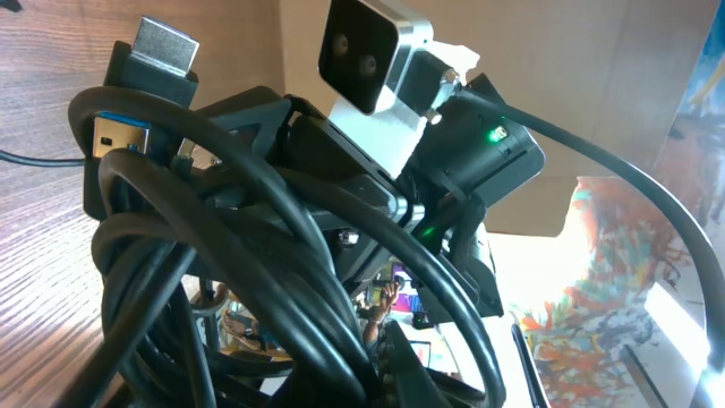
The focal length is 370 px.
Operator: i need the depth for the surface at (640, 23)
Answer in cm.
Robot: 66.2
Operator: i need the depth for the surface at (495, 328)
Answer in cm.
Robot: 27.6
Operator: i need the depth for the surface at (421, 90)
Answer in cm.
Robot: 15.7
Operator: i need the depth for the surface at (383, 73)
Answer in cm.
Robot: 15.0
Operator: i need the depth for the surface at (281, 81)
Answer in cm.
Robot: 78.8
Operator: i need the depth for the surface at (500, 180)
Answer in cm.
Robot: 23.0
